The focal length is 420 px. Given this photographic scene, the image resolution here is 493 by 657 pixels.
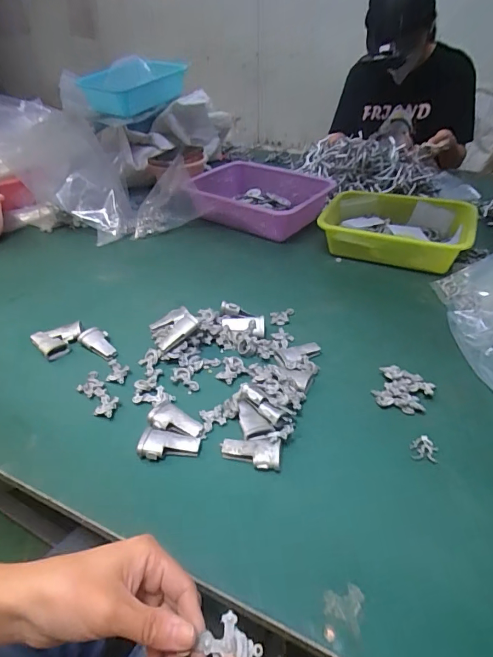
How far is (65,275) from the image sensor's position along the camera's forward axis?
80.6 cm

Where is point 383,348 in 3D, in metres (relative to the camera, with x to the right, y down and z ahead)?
(0.192, 0.028, 0.589)

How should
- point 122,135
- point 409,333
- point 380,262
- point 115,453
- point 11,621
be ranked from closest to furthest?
point 11,621, point 115,453, point 409,333, point 380,262, point 122,135

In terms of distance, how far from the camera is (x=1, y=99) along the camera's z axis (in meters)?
0.99

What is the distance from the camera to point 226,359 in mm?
576

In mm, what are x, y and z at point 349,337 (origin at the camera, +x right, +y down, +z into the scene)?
(152, 13, 622)

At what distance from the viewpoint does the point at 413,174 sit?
0.93 metres

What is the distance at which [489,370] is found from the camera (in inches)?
21.40

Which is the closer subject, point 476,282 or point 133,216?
point 476,282

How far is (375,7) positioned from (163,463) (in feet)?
3.93

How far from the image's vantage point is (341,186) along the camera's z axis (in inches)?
36.93

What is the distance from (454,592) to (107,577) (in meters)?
0.28

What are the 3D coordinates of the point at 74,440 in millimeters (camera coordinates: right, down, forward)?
(-200, 131, 489)

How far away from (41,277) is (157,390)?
431mm

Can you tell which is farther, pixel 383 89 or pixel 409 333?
pixel 383 89

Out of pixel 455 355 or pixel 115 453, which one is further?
pixel 455 355

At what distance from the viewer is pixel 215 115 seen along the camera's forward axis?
116.9cm

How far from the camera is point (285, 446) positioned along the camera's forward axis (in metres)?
0.47

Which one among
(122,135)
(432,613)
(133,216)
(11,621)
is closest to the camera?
(11,621)

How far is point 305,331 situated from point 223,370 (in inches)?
5.95

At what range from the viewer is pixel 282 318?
0.65 meters

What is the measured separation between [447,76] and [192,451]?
1.19m

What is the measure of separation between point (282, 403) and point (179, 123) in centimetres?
89.0
